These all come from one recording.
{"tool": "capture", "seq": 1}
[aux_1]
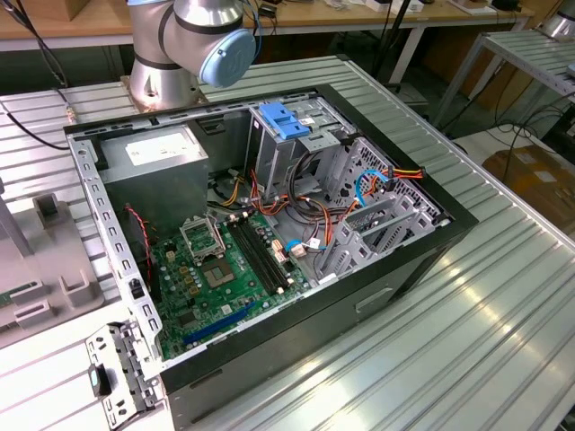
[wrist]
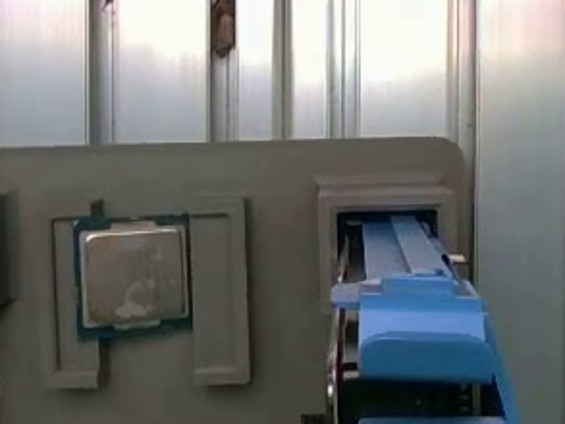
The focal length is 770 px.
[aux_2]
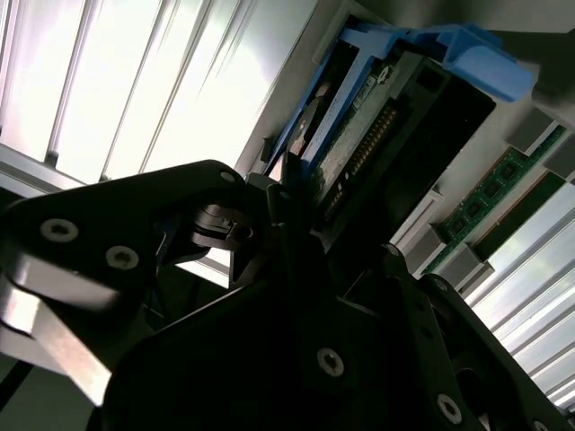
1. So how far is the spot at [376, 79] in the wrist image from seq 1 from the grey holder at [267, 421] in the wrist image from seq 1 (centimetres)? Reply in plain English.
As the crow flies, the spot at [376, 79] in the wrist image from seq 1 to the grey holder at [267, 421] in the wrist image from seq 1 is 11.8 cm.
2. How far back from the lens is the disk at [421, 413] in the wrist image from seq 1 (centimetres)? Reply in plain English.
The depth at the disk at [421, 413] in the wrist image from seq 1 is 11.1 cm.
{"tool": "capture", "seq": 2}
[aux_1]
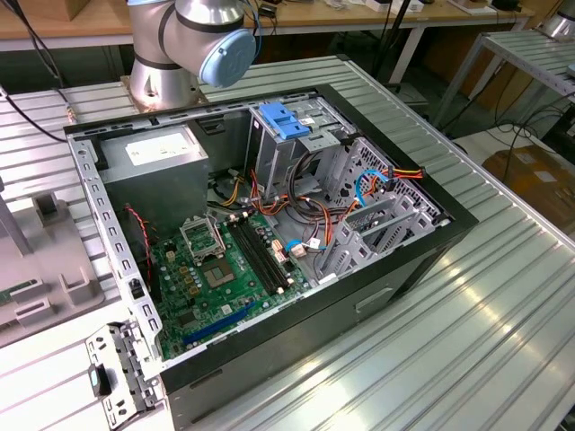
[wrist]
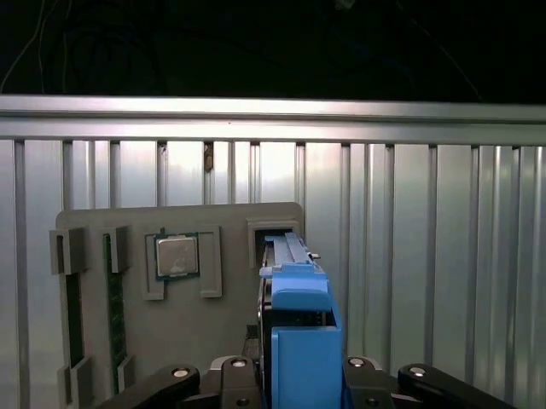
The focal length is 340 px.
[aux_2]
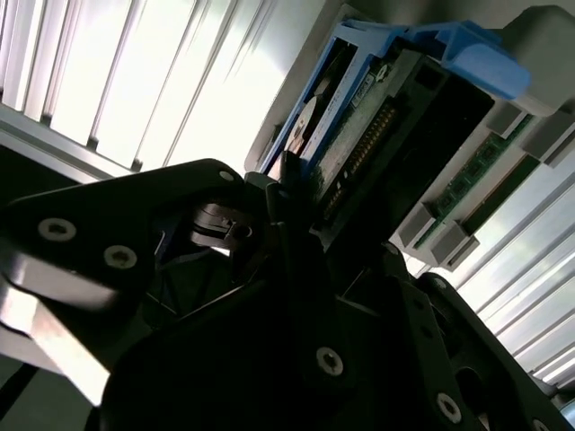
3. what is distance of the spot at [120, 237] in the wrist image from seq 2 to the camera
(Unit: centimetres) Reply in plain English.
The spot at [120, 237] in the wrist image from seq 2 appears at a camera distance of 26.7 cm.
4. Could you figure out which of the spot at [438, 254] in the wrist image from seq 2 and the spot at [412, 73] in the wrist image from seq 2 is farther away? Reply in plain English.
Given the spot at [438, 254] in the wrist image from seq 2 and the spot at [412, 73] in the wrist image from seq 2, the farther one from the lens is the spot at [412, 73] in the wrist image from seq 2.
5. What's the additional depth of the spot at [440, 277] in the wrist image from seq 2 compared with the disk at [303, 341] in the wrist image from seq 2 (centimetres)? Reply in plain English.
Along the viewing axis, the spot at [440, 277] in the wrist image from seq 2 lies beyond the disk at [303, 341] in the wrist image from seq 2 by 20.4 cm.
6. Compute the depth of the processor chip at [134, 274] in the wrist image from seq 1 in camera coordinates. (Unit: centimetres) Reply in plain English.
Measured from the camera, the processor chip at [134, 274] in the wrist image from seq 1 is 24.5 cm away.
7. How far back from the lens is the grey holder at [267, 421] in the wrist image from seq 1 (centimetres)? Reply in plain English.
The camera is separated from the grey holder at [267, 421] in the wrist image from seq 1 by 25.7 cm.
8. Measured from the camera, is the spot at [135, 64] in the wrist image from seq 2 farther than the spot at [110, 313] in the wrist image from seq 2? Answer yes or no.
Yes.
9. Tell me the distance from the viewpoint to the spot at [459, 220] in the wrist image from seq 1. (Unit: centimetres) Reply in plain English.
Looking through the camera, the spot at [459, 220] in the wrist image from seq 1 is about 24.7 cm away.
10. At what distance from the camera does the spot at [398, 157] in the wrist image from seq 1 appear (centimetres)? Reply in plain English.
The spot at [398, 157] in the wrist image from seq 1 appears at a camera distance of 24.6 cm.
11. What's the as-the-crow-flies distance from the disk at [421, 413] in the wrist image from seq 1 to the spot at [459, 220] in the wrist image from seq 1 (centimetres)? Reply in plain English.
Straight-line distance, the disk at [421, 413] in the wrist image from seq 1 to the spot at [459, 220] in the wrist image from seq 1: 14.3 cm.
